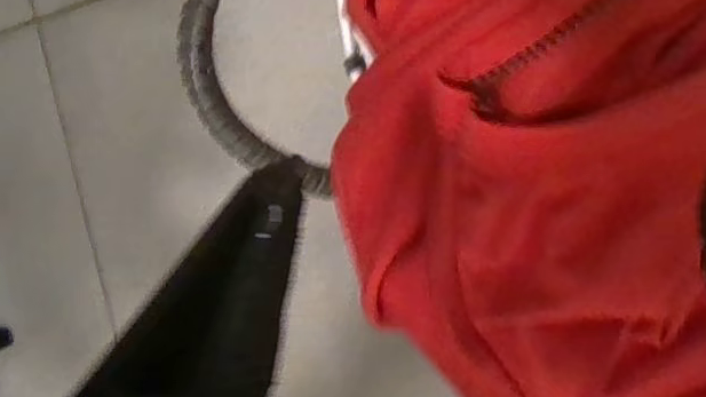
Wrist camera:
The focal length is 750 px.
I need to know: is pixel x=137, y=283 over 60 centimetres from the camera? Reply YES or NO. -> YES
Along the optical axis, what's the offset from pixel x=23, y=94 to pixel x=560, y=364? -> About -74.3 centimetres
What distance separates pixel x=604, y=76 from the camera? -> About 19.3 centimetres
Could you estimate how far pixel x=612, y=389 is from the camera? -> About 22.9 centimetres
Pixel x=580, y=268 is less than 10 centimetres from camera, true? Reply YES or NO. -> NO
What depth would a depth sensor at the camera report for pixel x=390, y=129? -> About 23.4 centimetres
